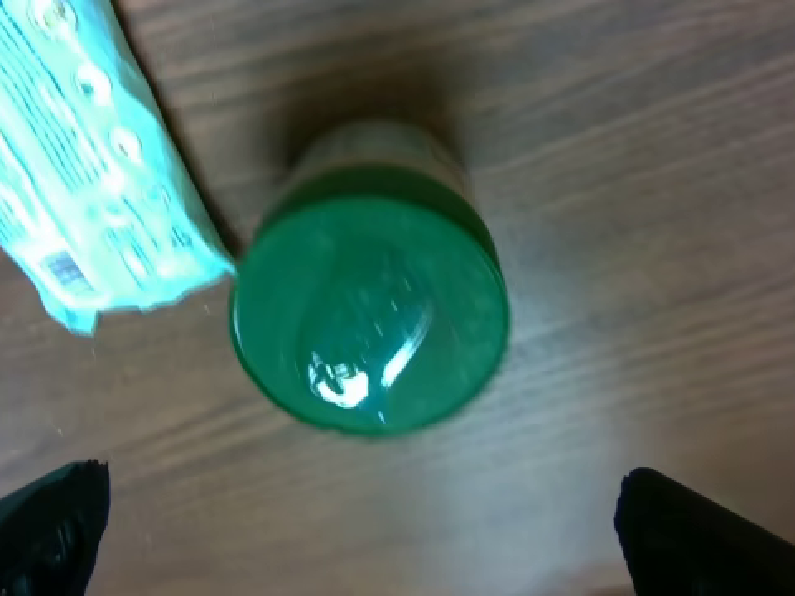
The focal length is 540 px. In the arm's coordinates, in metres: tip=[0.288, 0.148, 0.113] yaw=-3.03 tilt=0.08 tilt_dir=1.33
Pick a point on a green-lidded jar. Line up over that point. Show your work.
Green-lidded jar: at (371, 303)
Spot straight below the gripper: (369, 365)
Offset right in the picture: about 0.001 m
Offset up in the picture: about 0.016 m
Picture right, in the arm's axes = (cos(yaw), sin(yaw)) = (cos(-3.03), sin(-3.03)) = (-0.994, -0.111)
Picture up, in the arm's axes = (-sin(yaw), cos(yaw)) = (0.111, -0.994)
Move = offset right * picture right + offset up * picture up = 0.001 * (-0.994, -0.111) + 0.016 * (0.111, -0.994) = (0.001, -0.016) m
New position = tip + move = (0.288, 0.148) + (0.001, -0.016) = (0.289, 0.132) m
Length of the move = sqrt(0.001^2 + (-0.016)^2) = 0.016 m
Lined up before moving (within 0.02 m)? 0.016 < 0.02, so yes
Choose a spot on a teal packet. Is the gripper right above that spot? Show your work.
Teal packet: at (10, 75)
Spot straight below the gripper: (369, 365)
Offset right in the picture: about -0.109 m
Offset up in the picture: about 0.057 m
Picture right, in the arm's axes = (cos(yaw), sin(yaw)) = (cos(-3.03), sin(-3.03)) = (-0.994, -0.111)
Picture up, in the arm's axes = (-sin(yaw), cos(yaw)) = (0.111, -0.994)
Move = offset right * picture right + offset up * picture up = -0.109 * (-0.994, -0.111) + 0.057 * (0.111, -0.994) = (0.115, -0.045) m
New position = tip + move = (0.288, 0.148) + (0.115, -0.045) = (0.403, 0.103) m
Length of the move = sqrt(0.115^2 + (-0.045)^2) = 0.123 m
Lined up (within 0.02 m)? 0.123 >= 0.02, so no
